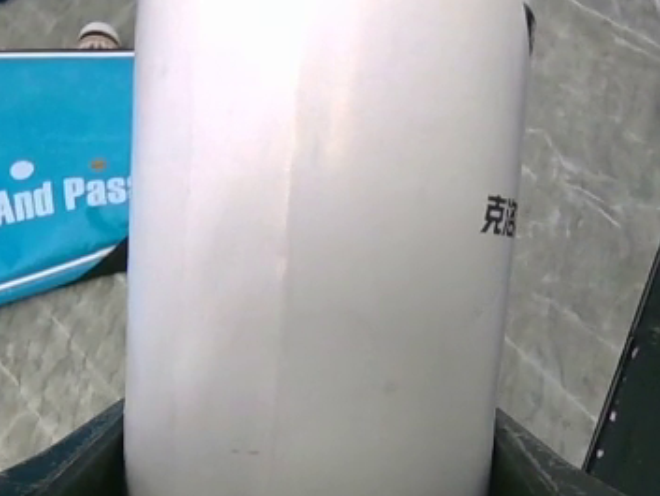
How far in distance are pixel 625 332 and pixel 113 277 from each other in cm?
27.3

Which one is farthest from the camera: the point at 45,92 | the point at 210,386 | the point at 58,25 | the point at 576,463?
the point at 58,25

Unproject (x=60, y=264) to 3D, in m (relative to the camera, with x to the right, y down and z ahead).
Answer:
(-0.139, 0.009, 0.382)

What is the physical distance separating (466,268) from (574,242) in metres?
0.33

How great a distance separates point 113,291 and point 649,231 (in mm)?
297

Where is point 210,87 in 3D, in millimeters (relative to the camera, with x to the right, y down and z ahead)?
(-15, -20, 96)

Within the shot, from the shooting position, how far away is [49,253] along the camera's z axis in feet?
1.25

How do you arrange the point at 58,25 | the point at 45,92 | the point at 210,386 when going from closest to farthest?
1. the point at 210,386
2. the point at 45,92
3. the point at 58,25

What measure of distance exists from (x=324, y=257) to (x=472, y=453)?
3.7 centimetres

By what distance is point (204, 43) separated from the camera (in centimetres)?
9.7

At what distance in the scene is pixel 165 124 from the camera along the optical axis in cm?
10.0

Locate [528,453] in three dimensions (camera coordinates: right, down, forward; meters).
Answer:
(0.031, 0.032, 0.109)

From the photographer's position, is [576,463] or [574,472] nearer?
[574,472]

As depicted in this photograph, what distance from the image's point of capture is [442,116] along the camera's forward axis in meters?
0.10

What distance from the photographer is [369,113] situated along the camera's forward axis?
0.09m

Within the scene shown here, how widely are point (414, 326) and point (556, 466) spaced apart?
3.2 cm

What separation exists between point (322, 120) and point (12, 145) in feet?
1.15

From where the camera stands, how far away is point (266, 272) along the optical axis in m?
0.09

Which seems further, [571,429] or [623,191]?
[623,191]

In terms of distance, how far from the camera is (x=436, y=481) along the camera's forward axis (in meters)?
0.10

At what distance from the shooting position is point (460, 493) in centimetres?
10.2

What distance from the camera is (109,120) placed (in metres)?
0.41

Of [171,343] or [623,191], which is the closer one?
[171,343]
